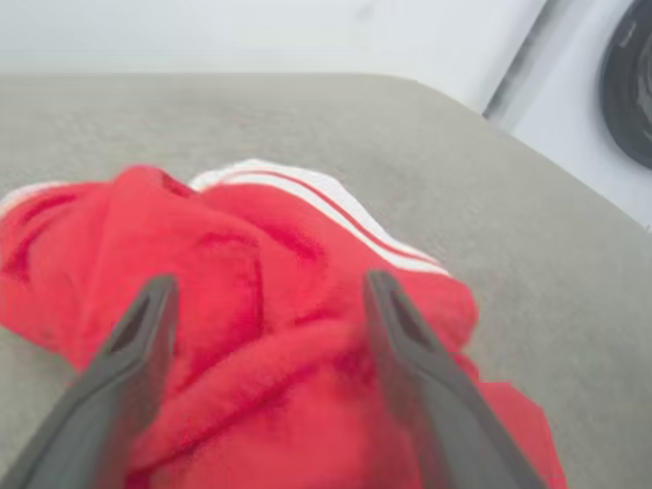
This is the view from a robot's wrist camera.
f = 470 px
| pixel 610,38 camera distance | 76.9cm |
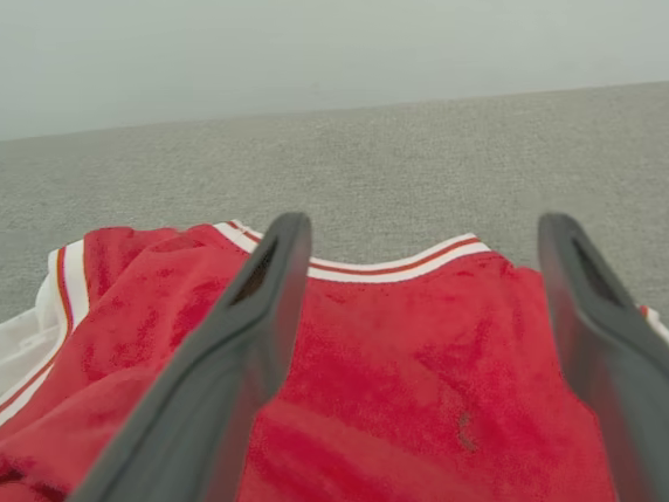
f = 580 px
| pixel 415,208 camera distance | 33.5cm |
